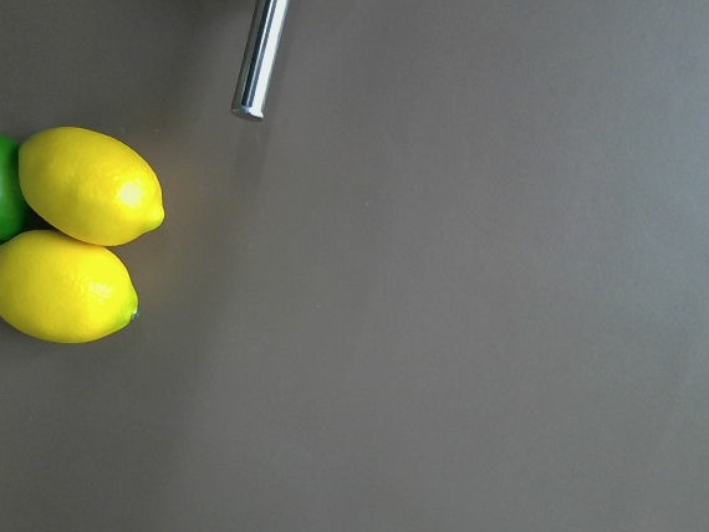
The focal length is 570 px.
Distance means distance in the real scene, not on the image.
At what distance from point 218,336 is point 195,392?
0.043 metres

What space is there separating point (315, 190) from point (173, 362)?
6.06 inches

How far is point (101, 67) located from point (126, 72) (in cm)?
1.7

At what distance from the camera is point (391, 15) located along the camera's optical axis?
0.371 metres

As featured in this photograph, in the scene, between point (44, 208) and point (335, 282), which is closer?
point (44, 208)

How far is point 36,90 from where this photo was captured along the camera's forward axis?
1.235 feet

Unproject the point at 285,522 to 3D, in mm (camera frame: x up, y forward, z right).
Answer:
(-182, 412, -49)

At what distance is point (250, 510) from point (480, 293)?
0.222 meters

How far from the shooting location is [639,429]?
40.4 centimetres

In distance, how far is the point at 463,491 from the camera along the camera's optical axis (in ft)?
1.342

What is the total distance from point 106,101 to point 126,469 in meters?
0.255

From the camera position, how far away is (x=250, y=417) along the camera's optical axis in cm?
40.3

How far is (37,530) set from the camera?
0.413 meters

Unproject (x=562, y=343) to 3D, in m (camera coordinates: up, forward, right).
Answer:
(-0.053, 0.397, 0.143)

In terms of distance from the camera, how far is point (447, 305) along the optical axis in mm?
394

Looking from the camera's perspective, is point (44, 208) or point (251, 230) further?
point (251, 230)

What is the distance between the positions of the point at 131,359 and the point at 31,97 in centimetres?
18.8

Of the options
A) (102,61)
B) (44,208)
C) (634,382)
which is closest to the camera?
(44,208)

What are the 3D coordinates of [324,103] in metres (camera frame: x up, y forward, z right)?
(0.107, 0.378, -0.020)

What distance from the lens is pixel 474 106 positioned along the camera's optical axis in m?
0.378

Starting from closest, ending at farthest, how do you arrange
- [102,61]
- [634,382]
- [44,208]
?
[44,208] → [102,61] → [634,382]

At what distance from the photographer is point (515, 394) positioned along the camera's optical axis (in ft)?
1.315
